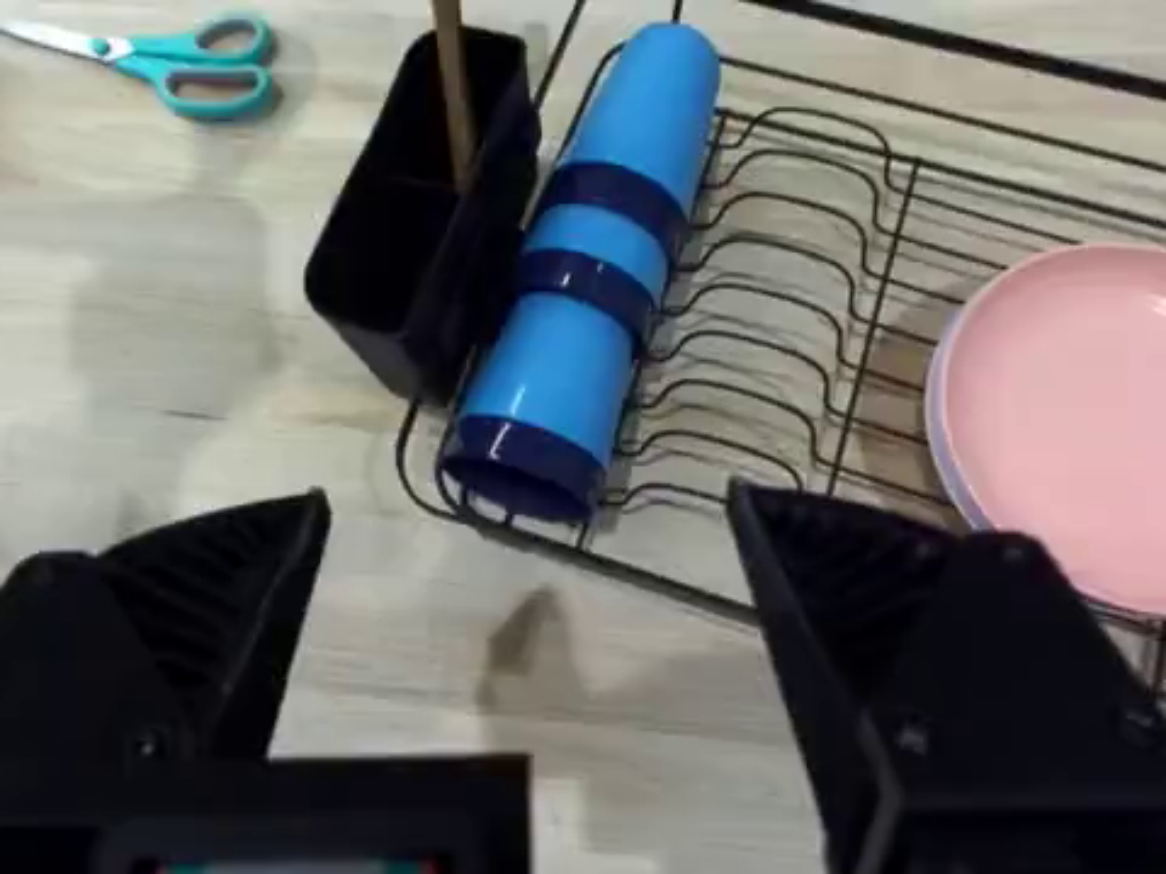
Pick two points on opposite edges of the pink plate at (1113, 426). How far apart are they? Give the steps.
True size ~ 17.3 cm
Edge pixels: (1104, 246), (1104, 603)
Size in pixels = 603 - 246 = 357 px
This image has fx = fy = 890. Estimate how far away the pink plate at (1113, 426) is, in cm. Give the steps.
Depth = focal length * true size / size in pixels = 890 * 17.3 / 357 = 43.1 cm
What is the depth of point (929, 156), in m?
0.516
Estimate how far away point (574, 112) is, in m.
0.545
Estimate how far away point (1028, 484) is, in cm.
42.2
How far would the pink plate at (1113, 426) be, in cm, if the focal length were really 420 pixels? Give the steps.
Depth = focal length * true size / size in pixels = 420 * 17.3 / 357 = 20.4 cm
